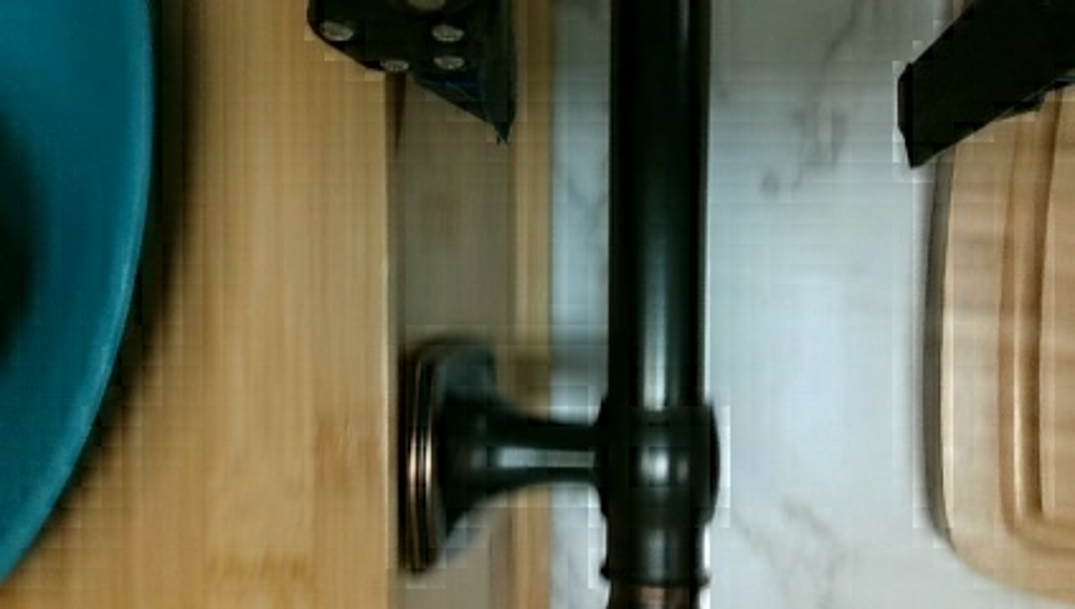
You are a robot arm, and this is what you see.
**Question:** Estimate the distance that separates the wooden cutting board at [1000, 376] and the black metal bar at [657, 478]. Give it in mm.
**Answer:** 116 mm

